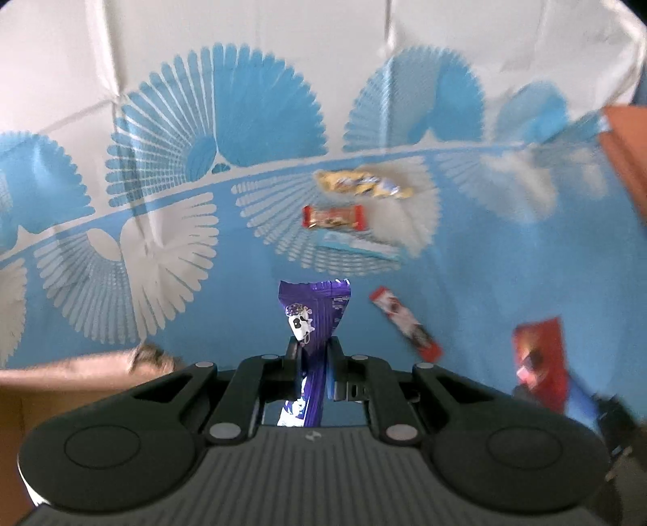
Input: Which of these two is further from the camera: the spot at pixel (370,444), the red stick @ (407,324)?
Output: The red stick @ (407,324).
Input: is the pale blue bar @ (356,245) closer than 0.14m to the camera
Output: No.
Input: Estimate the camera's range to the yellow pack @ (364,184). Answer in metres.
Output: About 0.368m.
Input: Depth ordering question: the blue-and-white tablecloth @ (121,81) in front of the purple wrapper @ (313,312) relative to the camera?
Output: No.
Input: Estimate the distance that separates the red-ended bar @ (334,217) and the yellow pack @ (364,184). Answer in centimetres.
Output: About 6.2cm.
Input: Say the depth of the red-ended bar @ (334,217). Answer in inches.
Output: About 13.9in.
